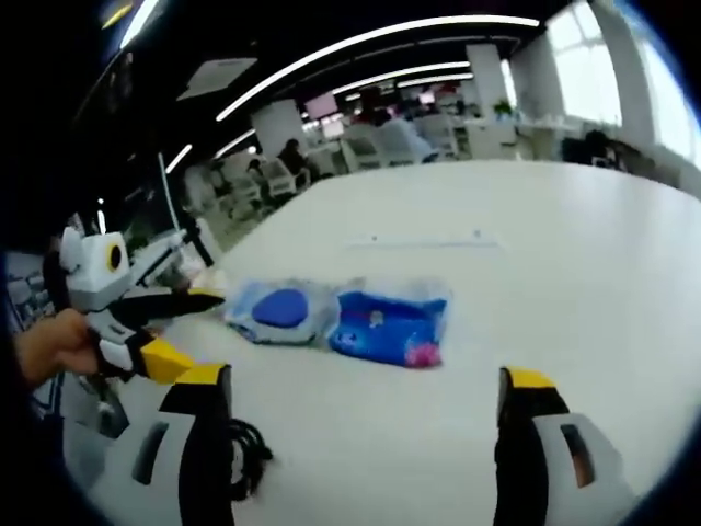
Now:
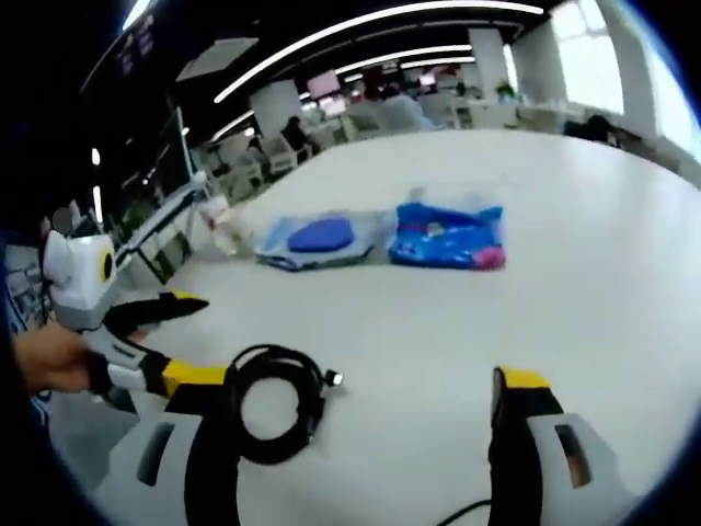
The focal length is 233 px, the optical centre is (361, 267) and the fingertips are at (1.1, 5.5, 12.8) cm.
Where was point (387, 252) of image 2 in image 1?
[328, 341]
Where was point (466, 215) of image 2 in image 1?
[409, 305]
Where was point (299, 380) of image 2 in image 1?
[246, 447]
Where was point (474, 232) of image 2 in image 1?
[414, 326]
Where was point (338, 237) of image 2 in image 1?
[293, 314]
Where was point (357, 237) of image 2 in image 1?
[310, 314]
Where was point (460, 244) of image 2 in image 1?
[398, 340]
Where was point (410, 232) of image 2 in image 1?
[352, 320]
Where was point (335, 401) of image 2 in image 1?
[272, 469]
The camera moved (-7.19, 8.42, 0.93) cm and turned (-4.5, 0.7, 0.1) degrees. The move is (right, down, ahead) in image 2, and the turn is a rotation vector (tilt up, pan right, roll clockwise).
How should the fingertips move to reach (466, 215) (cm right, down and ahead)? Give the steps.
Match in image 1: (409, 305)
Lens distortion: too large to triangulate
Depth by eye: about 24.8 cm
Right of the camera: about 12.2 cm
Down from the camera: about -6.1 cm
From the fingertips = (right, down, depth) - fingertips = (12.2, -6.1, 24.8) - (1.1, 5.5, 12.8) = (11.1, -11.6, 12.0) cm
Between the fingers? no
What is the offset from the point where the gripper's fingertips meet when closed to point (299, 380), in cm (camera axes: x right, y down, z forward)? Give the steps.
Match in image 1: (246, 447)
Lens distortion: too large to triangulate
Depth by eye: about 17.4 cm
Right of the camera: about -5.2 cm
Down from the camera: about 9.5 cm
From the fingertips = (right, down, depth) - fingertips = (-5.2, 9.5, 17.4) - (1.1, 5.5, 12.8) = (-6.3, 4.0, 4.6) cm
Between the fingers? no
